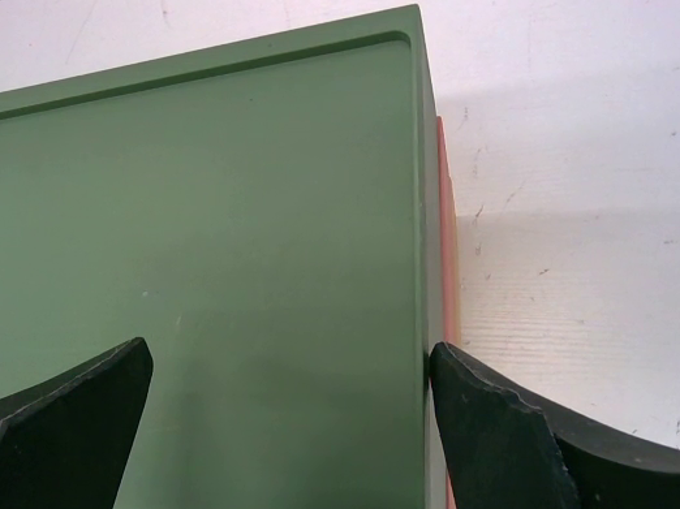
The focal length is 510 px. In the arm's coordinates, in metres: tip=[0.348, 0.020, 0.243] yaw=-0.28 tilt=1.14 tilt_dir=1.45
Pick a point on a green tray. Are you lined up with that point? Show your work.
Green tray: pixel (227, 203)
Where the gripper would land, going straight down: (297, 356)
Error right in the picture ≈ -0.025 m
Error up in the picture ≈ 0.052 m
Picture right, in the arm's axes = (cos(yaw), sin(yaw)) = (cos(-0.28), sin(-0.28)) = (0.961, -0.276)
Picture up, in the arm's axes = (-sin(yaw), cos(yaw)) = (0.276, 0.961)
Move = error right * picture right + error up * picture up = -0.025 * (0.961, -0.276) + 0.052 * (0.276, 0.961) = (-0.010, 0.057) m
Target = tip + move = (0.348, 0.020) + (-0.010, 0.057) = (0.338, 0.077) m
Distance to move = sqrt((-0.010)^2 + 0.057^2) = 0.058 m
Lined up (within 0.02 m)? 0.058 >= 0.02, so no
